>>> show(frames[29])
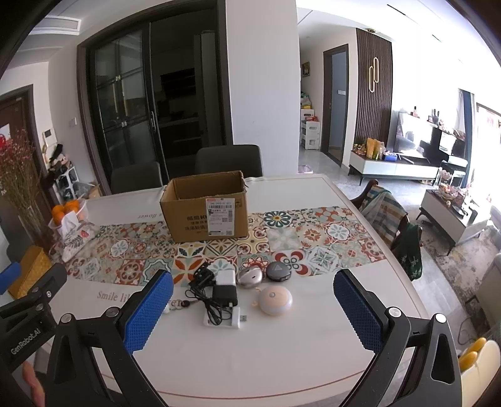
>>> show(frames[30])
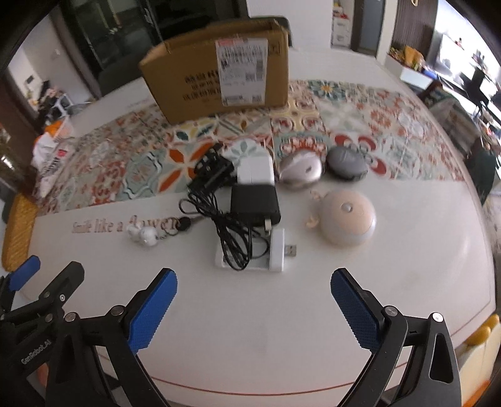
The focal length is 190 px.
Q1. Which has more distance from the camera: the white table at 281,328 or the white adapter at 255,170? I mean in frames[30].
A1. The white adapter is further away.

